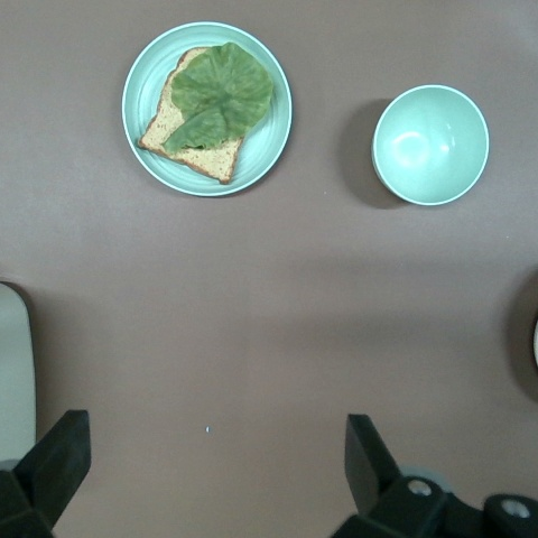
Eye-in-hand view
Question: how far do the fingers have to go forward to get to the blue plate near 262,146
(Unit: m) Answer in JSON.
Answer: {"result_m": 0.386}

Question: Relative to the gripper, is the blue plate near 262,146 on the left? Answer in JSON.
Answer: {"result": false}

